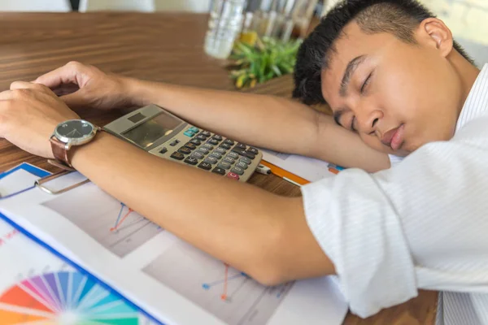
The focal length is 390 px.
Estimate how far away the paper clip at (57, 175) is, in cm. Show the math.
Edge pixels: (48, 159), (89, 182)
Real size: about 6.0 cm
Size in pixels = sqrt((89 - 48)^2 + (182 - 159)^2) = 47 px
Distance = focal length * real size / size in pixels = 390 * 6.0 / 47 = 49.8 cm
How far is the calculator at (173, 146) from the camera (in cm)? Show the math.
Edge pixels: (121, 117), (253, 173)
Real size: about 23.3 cm
Size in pixels = sqrt((253 - 121)^2 + (173 - 117)^2) = 143 px
Distance = focal length * real size / size in pixels = 390 * 23.3 / 143 = 63.5 cm
